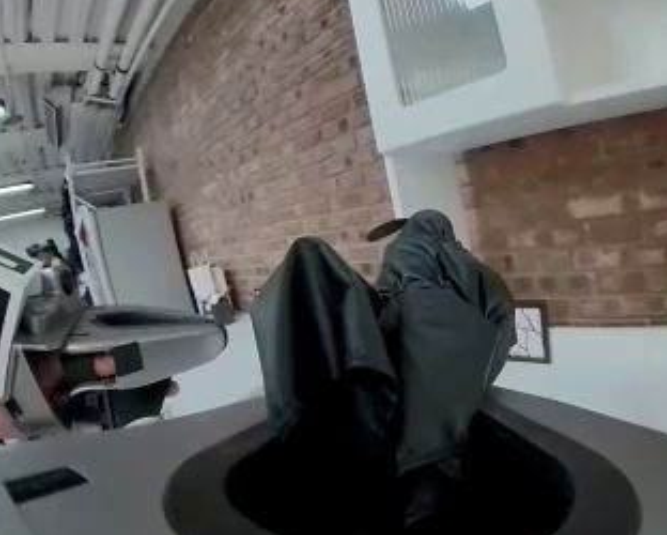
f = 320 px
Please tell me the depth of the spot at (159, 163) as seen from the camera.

2.332 m.

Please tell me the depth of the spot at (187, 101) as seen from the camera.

1.758 m.

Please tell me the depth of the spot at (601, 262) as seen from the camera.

0.551 m.

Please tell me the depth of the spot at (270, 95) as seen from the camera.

1.188 m.

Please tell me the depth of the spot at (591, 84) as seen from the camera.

0.417 m.

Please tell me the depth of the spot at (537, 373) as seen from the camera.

0.606 m.

